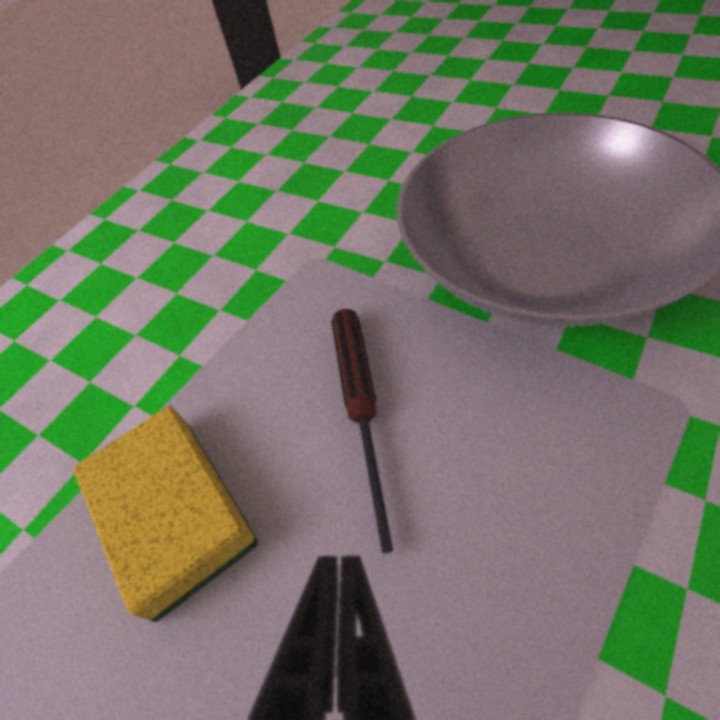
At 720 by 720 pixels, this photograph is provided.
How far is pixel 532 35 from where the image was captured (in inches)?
20.29

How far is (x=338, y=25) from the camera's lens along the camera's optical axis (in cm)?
60.4

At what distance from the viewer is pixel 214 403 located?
296mm

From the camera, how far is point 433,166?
33.7 cm

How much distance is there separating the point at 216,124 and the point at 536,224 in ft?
1.13

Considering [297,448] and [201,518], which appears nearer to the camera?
[201,518]

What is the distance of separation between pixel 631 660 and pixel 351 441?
153 millimetres

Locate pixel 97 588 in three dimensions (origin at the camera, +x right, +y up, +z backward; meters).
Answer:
(-0.129, -0.112, -0.241)

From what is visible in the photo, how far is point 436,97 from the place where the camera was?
47.0 cm

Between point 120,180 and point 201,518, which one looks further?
point 120,180

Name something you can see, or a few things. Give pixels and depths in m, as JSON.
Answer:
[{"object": "sponge", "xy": [162, 514], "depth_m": 0.232}, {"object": "screwdriver", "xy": [360, 404], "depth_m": 0.261}, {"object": "bowl", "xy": [565, 217], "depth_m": 0.340}]

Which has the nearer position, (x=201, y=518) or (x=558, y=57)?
(x=201, y=518)

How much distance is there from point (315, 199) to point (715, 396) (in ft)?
1.00

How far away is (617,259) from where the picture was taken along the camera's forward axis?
31.1 cm

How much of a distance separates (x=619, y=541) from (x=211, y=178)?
41.5 centimetres

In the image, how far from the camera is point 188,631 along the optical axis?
0.732 ft

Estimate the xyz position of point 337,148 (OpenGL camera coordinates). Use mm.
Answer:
(-20, 190, -442)

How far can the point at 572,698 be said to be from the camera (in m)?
0.19
